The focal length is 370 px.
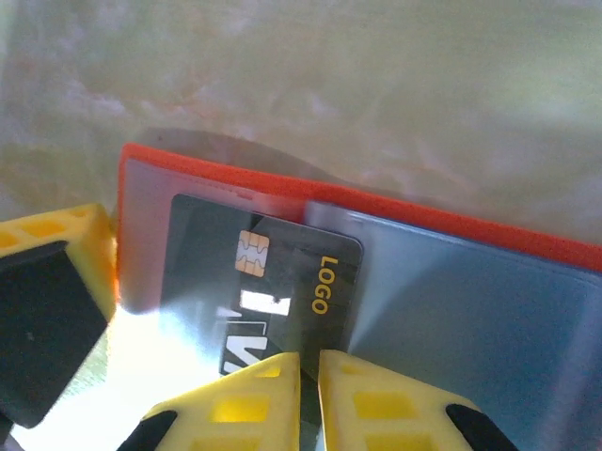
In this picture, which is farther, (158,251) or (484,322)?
(158,251)

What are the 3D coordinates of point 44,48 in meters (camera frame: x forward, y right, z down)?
(0.147, -0.105, -0.072)

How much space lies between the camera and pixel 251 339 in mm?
105

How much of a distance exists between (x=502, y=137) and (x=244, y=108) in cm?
6.8

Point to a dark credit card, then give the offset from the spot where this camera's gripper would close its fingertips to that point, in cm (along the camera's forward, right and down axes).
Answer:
(255,283), offset (0.8, -1.5, -2.1)

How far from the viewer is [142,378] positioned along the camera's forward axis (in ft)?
0.442

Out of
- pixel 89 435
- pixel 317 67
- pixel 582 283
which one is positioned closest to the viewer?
pixel 582 283

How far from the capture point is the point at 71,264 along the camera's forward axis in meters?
0.104

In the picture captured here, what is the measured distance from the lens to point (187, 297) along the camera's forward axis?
0.114 metres

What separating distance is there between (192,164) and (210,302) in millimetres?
42

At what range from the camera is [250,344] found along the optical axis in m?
0.106

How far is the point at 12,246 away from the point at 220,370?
6.8 centimetres

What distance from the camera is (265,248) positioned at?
9.8 cm

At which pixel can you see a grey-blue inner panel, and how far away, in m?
(470,311), 0.078 m

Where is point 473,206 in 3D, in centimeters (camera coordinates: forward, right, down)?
(8.1, 3.8, -0.4)

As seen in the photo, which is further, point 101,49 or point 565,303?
point 101,49

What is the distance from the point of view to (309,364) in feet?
0.309

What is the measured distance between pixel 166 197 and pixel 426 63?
3.22 inches

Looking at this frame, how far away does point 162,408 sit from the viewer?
6.6 cm
